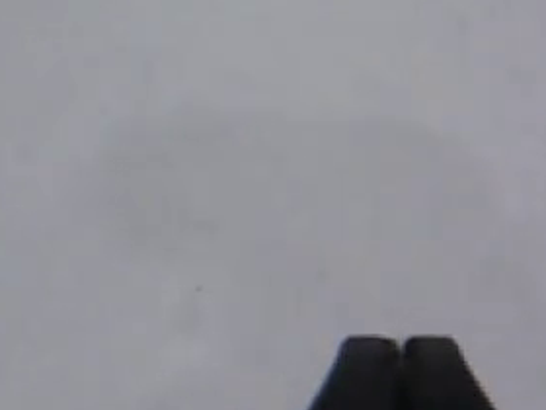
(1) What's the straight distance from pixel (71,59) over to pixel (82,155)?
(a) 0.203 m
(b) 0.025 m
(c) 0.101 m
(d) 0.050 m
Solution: b
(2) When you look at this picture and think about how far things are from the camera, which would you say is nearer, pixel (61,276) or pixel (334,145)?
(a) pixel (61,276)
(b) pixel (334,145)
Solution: a
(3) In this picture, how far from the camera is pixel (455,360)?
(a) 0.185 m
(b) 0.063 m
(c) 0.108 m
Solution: c
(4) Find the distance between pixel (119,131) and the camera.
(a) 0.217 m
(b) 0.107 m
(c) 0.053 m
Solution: a
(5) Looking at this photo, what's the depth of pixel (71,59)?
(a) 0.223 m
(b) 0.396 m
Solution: a
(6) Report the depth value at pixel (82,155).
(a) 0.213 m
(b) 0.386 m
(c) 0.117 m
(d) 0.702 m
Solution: a
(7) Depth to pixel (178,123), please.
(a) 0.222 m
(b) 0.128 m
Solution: a
